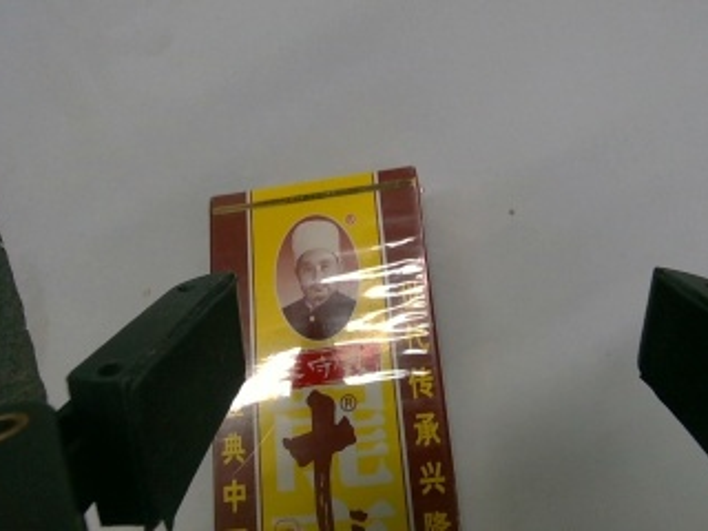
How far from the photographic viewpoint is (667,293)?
0.261ft

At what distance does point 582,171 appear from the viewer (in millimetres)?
141

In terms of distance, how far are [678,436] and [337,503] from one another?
0.091 metres

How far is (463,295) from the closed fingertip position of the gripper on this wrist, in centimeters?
3.1

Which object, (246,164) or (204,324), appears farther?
(246,164)

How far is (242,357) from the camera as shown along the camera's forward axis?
0.305 feet

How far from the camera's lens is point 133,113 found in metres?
0.175

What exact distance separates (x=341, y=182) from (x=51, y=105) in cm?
12.5

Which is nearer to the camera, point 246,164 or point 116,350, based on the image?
point 116,350

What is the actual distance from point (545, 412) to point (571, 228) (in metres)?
0.054

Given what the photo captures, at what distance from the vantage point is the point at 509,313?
0.446ft

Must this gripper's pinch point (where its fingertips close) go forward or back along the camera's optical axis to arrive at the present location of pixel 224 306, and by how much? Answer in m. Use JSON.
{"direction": "back", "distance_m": 0.025}

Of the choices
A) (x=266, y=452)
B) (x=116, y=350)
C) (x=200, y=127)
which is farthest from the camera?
(x=200, y=127)

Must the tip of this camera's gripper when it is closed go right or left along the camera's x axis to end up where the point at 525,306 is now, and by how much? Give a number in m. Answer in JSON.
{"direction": "right", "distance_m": 0.031}

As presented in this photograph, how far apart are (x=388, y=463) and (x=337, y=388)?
0.021 metres

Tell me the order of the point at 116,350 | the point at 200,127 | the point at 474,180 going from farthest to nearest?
the point at 200,127, the point at 474,180, the point at 116,350

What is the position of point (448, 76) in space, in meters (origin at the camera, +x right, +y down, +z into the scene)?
(0.031, -0.063, 0.156)

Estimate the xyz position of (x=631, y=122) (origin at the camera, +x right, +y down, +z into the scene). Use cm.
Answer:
(8.6, -4.4, 14.1)

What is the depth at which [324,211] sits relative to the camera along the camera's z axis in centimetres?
12.7

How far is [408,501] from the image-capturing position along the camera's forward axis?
0.106 meters

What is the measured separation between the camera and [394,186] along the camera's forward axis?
12.5 cm

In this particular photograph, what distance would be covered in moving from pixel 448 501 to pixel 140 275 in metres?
0.117

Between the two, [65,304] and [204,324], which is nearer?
[204,324]

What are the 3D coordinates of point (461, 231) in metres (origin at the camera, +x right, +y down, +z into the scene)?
(0.033, -0.010, 0.144)

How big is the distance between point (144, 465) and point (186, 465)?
0.036 feet

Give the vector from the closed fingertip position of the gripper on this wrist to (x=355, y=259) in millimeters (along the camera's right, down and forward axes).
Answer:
(-19, -8, 11)

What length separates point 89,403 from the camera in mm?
62
